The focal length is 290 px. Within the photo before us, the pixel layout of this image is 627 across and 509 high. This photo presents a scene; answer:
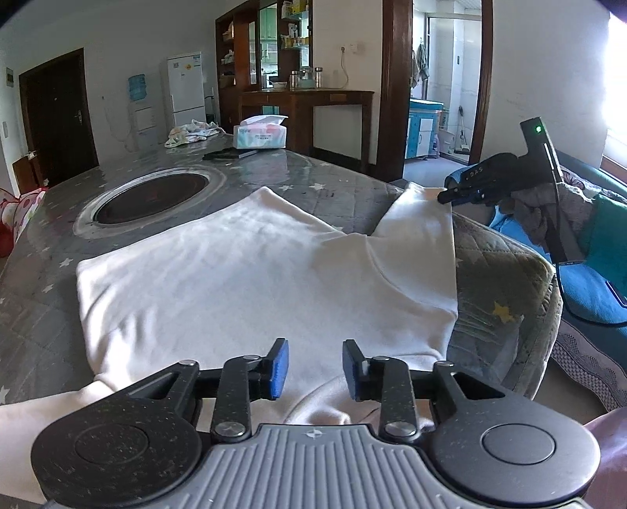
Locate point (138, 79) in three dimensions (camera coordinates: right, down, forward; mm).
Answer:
(-2496, -2756, 2839)

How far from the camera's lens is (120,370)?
0.167 m

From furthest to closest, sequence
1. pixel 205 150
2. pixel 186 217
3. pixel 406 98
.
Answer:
pixel 406 98 → pixel 205 150 → pixel 186 217

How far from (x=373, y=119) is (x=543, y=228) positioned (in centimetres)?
221.2

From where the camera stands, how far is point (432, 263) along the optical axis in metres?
0.283

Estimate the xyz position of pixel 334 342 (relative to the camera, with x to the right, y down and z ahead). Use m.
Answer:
(0.014, 0.049, 0.205)

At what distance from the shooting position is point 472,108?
123.36 inches

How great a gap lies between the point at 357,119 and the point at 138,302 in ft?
8.097

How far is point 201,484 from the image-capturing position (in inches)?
1.62

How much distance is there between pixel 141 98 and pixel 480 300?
15.100 feet

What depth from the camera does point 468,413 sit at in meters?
0.060

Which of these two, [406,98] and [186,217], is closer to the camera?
[186,217]

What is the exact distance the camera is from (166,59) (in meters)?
2.703

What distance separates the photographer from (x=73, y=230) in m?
0.383

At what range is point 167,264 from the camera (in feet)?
0.924

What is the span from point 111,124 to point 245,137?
160.60 inches

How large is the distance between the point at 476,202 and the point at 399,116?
2.139 meters

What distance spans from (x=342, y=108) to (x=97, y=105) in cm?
347.0

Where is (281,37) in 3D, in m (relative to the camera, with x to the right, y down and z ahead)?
(-0.378, -2.628, 2.403)

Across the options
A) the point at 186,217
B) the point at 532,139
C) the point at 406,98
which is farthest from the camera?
the point at 406,98

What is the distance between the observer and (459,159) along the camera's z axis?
3.227 m

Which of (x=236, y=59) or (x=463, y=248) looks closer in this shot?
(x=463, y=248)
